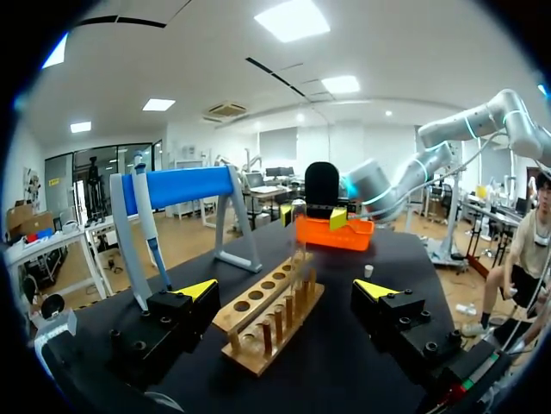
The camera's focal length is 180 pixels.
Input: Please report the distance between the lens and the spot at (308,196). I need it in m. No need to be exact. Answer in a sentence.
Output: The distance from the camera to the spot at (308,196) is 0.4 m.
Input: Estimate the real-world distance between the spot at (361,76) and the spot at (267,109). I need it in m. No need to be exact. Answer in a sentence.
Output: Measured point to point, the spot at (361,76) and the spot at (267,109) are 2.6 m apart.
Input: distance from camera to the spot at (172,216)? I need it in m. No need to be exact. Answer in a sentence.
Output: From where the picture was taken, the spot at (172,216) is about 4.3 m away.
